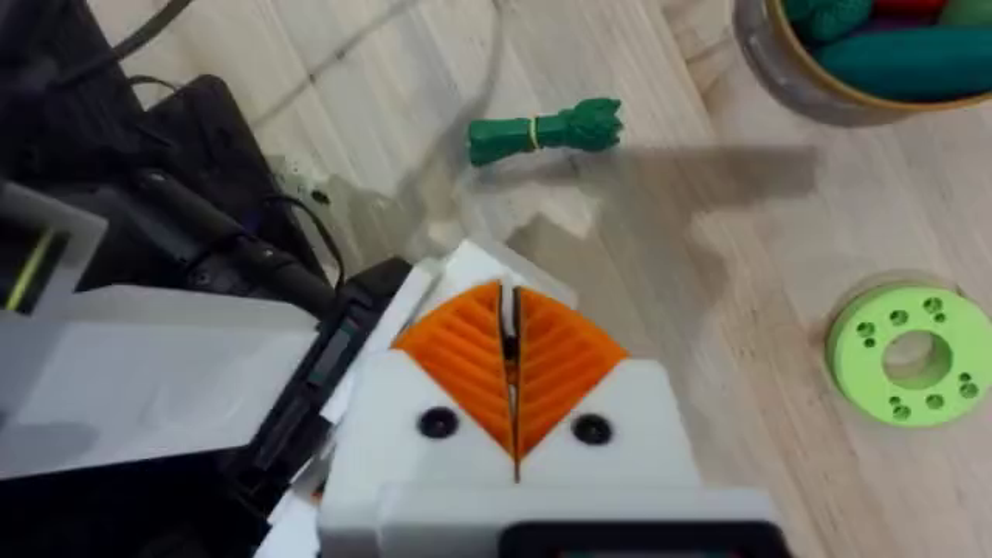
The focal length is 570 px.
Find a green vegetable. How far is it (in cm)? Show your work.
Pixel: (541, 132)
Opposite edges: (467, 141), (620, 121)
Apparent size = sqrt((620 - 467)^2 + (141 - 121)^2) = 154 px
True size ≈ 9.6 cm
Depth = focal length * true size / apparent size = 570 * 9.6 / 154 = 35.5 cm
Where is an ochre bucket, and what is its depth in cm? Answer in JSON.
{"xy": [845, 70], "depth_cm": 27.2}
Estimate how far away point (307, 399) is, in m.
0.214
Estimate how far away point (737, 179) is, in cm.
35.9
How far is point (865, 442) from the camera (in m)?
0.372
